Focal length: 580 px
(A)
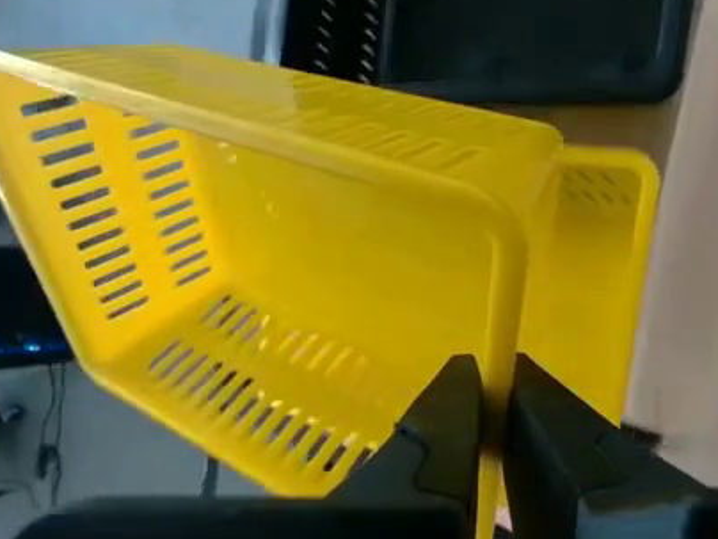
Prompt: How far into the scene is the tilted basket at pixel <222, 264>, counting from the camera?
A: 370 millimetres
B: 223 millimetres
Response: B: 223 millimetres

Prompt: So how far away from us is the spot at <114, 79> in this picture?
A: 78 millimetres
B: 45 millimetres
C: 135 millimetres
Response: C: 135 millimetres

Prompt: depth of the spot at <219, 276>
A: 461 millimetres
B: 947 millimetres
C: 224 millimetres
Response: C: 224 millimetres

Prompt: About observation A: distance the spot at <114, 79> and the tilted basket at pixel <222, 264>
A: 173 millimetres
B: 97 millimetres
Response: B: 97 millimetres

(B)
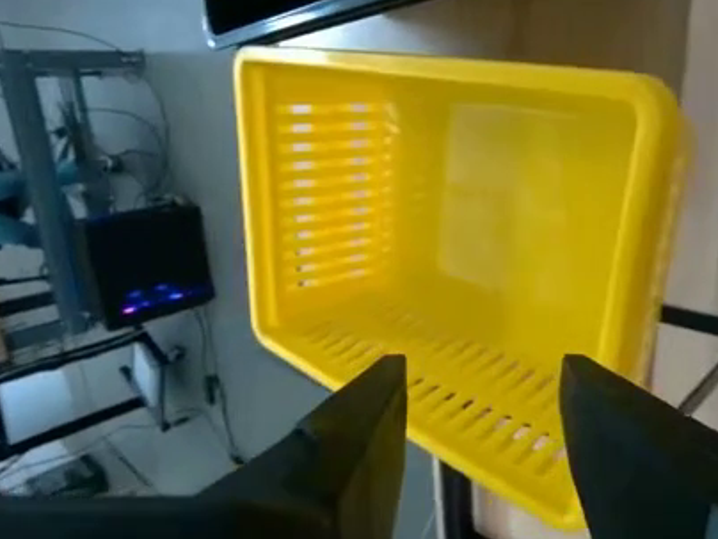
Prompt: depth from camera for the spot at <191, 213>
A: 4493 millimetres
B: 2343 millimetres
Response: B: 2343 millimetres

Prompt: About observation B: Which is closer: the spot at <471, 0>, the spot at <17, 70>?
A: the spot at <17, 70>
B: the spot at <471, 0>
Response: B: the spot at <471, 0>

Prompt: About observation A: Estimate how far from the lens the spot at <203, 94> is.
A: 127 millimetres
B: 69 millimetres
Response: A: 127 millimetres

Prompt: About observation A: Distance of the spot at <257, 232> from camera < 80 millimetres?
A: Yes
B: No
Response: B: No

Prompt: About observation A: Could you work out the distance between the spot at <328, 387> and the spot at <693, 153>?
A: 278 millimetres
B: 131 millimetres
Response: A: 278 millimetres

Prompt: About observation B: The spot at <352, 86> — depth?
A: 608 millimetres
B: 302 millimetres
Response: B: 302 millimetres

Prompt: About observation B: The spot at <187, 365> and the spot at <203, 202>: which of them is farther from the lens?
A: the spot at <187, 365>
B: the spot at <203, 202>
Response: A: the spot at <187, 365>

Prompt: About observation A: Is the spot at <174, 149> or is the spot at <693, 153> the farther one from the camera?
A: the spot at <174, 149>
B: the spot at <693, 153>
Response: B: the spot at <693, 153>

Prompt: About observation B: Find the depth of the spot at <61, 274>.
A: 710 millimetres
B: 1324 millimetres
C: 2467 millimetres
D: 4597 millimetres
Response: C: 2467 millimetres

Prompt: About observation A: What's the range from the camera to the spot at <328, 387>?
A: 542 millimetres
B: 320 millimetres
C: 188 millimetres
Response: C: 188 millimetres

